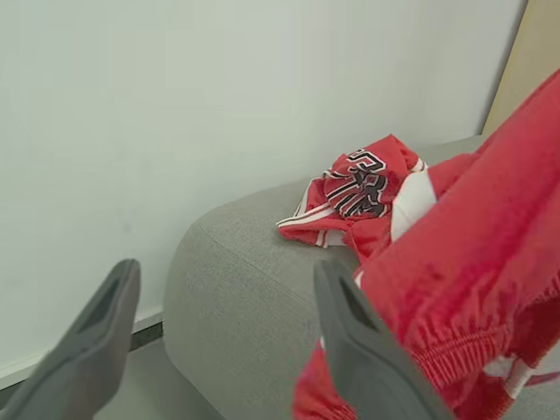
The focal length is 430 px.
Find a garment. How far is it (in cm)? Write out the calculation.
Pixel: (341, 218)
Edge pixels: (323, 247), (403, 143)
Apparent size = √((403 − 323)² + (247 − 143)²) = 131 px
Real size ≈ 14.1 cm
Depth = focal length × real size ÷ apparent size = 430 × 14.1 ÷ 131 = 46.3 cm
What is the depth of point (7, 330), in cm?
60.6
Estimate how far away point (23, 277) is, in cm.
58.9
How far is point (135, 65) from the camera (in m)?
0.56
